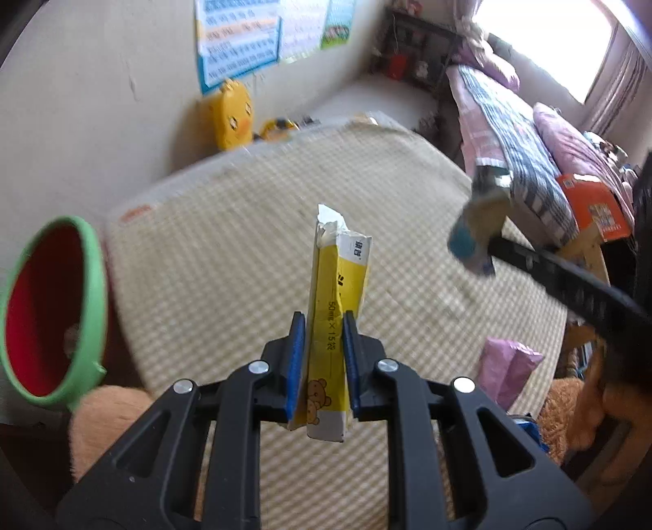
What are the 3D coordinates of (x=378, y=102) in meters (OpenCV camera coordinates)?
(0.372, -1.057, 1.457)

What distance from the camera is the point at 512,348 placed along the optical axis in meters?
0.20

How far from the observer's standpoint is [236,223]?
259 mm

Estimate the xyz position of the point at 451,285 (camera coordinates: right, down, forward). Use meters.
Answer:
(0.146, 0.032, 0.260)

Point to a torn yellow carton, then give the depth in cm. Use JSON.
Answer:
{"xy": [336, 310], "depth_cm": 11.8}

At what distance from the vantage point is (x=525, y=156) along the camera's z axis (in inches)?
16.45

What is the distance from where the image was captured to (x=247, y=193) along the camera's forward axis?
0.28 metres

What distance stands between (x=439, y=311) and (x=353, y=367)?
196 mm

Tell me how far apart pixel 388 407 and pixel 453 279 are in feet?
0.79

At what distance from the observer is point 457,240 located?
0.504 ft

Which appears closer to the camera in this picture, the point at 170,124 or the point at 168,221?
the point at 168,221

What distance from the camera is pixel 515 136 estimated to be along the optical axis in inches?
19.38

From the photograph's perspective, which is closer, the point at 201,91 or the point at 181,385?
the point at 181,385

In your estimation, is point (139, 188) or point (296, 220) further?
point (139, 188)

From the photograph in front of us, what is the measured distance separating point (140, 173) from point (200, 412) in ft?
1.99

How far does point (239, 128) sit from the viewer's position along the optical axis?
0.62m

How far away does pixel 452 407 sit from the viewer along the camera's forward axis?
6.0cm

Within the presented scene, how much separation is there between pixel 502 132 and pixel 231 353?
745mm
